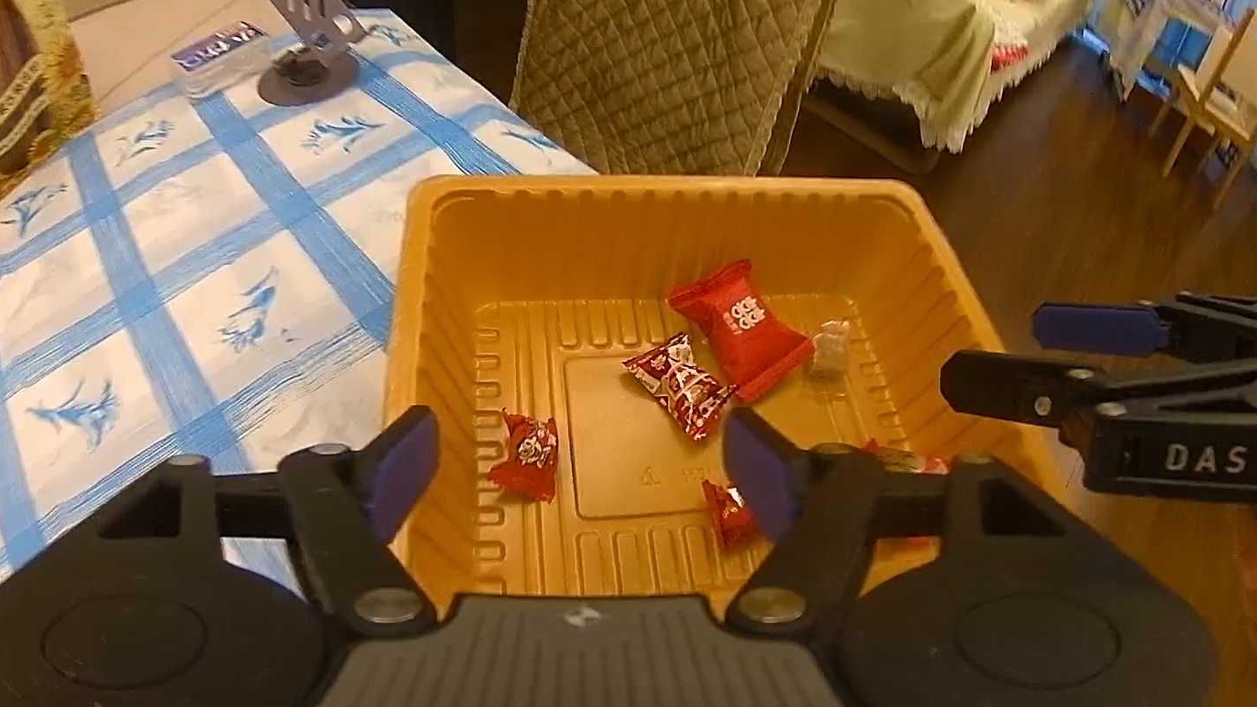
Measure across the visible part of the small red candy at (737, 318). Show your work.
True size ≈ 6.3 cm
Opposite edges: (707, 278), (782, 377)
Size in the image = √((782 − 707)² + (377 − 278)²) = 124 px
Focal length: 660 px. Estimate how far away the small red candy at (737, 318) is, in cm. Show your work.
Distance = focal length × true size / size in the image = 660 × 6.3 / 124 = 33.5 cm
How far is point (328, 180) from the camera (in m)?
0.399
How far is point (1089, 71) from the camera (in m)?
2.708
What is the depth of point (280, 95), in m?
0.467
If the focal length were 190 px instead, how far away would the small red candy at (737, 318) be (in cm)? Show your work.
Distance = focal length × true size / size in the image = 190 × 6.3 / 124 = 9.7 cm
